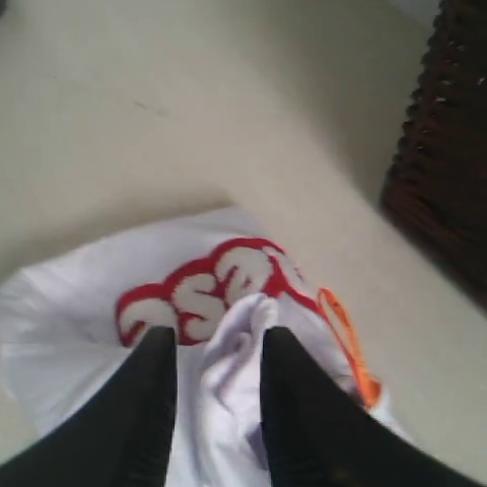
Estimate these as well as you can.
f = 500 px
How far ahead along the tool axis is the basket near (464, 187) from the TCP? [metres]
about 0.184 m
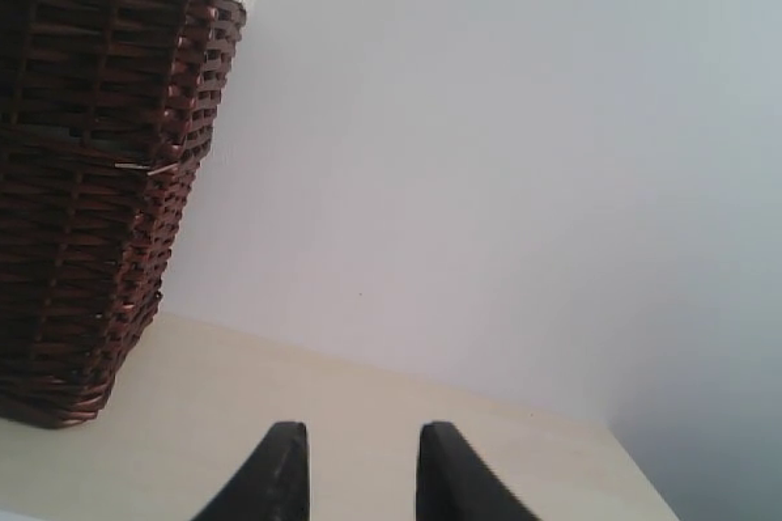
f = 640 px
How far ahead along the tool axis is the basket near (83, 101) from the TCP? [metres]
about 0.300 m
